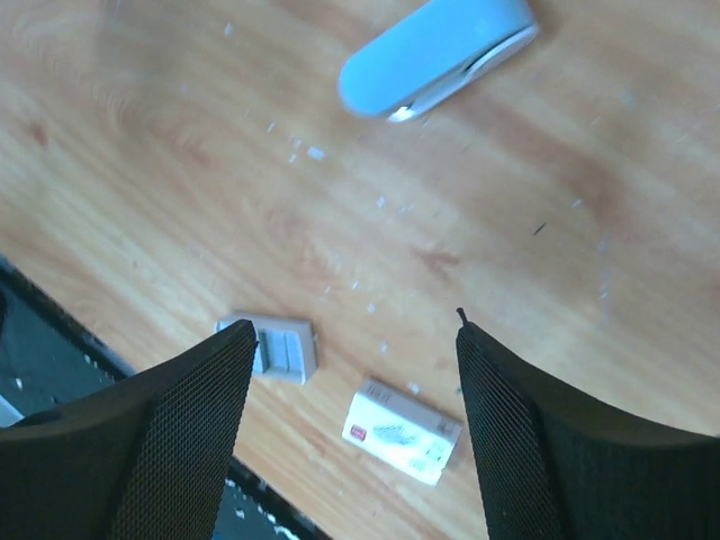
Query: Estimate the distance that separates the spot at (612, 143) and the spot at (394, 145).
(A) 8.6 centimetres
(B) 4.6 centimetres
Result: (A)
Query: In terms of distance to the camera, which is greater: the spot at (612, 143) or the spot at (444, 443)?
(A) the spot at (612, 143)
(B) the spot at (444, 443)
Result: (B)
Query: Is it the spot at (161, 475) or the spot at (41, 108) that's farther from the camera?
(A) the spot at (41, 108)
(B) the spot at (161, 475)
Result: (A)
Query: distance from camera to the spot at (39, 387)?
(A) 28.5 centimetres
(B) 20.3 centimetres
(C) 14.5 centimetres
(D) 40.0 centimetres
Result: (D)
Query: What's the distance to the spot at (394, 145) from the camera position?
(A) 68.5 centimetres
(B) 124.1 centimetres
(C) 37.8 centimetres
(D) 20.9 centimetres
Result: (D)
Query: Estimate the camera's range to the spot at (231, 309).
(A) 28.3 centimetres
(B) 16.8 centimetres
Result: (A)
